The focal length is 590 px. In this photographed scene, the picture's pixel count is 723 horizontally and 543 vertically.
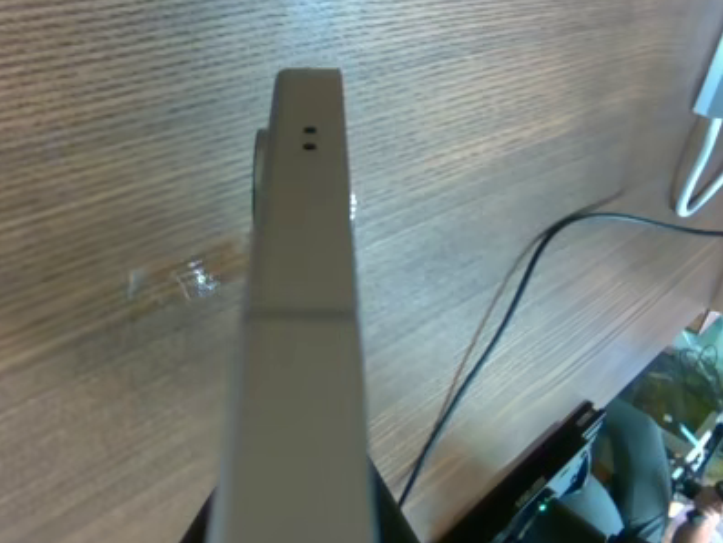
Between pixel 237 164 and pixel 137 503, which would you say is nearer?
pixel 237 164

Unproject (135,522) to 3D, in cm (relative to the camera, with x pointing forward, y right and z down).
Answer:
(21.1, -8.3, 9.2)

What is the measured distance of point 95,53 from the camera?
12.8 cm

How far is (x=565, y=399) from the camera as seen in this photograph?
57.1 cm

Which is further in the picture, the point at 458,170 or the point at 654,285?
the point at 654,285

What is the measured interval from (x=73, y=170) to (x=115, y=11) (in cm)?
3.8

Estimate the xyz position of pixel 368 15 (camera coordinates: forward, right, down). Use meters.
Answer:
(0.182, 0.002, -0.079)

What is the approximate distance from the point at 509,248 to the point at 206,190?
0.203 metres

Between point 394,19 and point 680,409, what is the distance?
2.363 metres

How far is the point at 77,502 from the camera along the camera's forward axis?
0.610 ft

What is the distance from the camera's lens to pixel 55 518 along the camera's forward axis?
18.2 cm

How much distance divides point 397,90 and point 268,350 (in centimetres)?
16.3

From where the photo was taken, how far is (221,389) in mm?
211

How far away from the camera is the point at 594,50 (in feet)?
0.970

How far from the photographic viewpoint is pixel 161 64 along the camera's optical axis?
0.460 ft

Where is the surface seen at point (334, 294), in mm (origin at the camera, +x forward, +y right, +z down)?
(69, -3, 3)

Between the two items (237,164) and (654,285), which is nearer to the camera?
(237,164)

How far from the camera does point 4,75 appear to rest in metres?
0.116

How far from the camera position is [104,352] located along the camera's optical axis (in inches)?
6.56

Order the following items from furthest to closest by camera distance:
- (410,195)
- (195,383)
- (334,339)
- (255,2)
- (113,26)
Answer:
(410,195) → (195,383) → (255,2) → (113,26) → (334,339)

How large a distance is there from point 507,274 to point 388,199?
0.134 m

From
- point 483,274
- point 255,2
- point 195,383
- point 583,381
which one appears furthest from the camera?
point 583,381

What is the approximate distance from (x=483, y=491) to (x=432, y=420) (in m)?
0.193
